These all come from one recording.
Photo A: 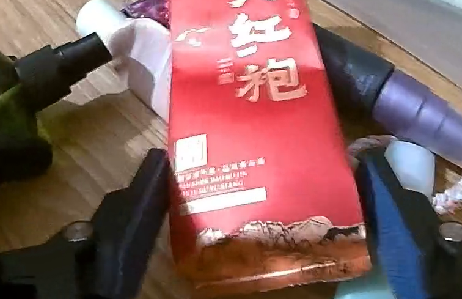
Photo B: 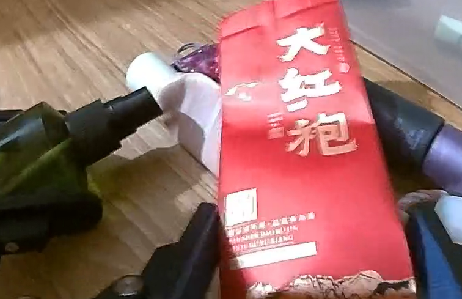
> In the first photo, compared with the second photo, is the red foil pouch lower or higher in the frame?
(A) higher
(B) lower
(A) higher
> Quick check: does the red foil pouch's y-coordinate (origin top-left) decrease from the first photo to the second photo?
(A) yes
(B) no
(B) no
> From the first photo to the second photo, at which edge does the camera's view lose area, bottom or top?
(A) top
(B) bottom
(B) bottom
